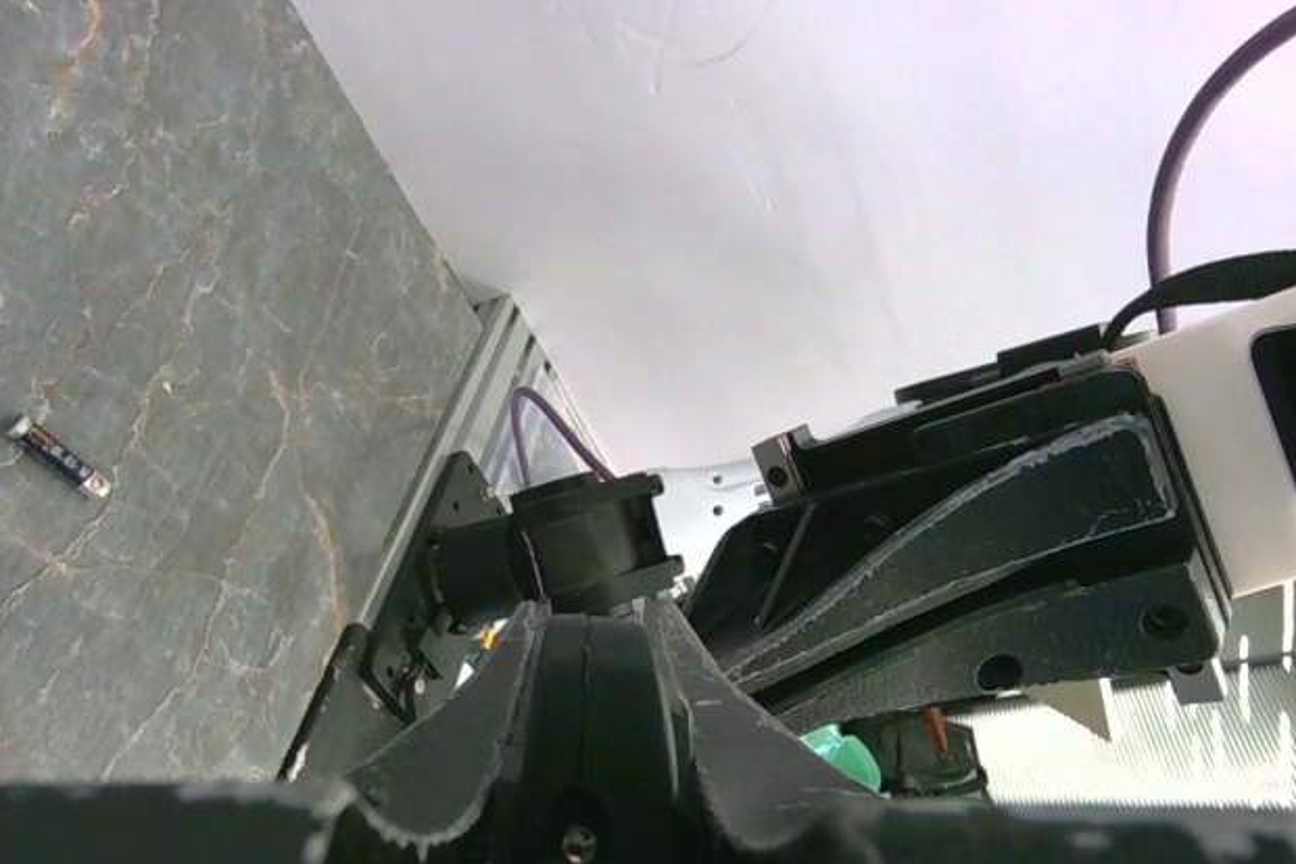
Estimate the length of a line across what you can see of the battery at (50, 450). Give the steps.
Real size ≈ 4.3 cm
Opposite edges: (11, 419), (105, 495)
Size in the image = √((105 − 11)² + (495 − 419)²) = 121 px
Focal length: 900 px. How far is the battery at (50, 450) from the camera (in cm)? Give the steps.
Depth = focal length × real size ÷ size in the image = 900 × 4.3 ÷ 121 = 32.0 cm
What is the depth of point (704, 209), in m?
0.706
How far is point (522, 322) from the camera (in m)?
0.789
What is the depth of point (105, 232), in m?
0.398
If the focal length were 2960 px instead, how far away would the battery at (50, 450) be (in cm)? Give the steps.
Depth = focal length × real size ÷ size in the image = 2960 × 4.3 ÷ 121 = 105.2 cm
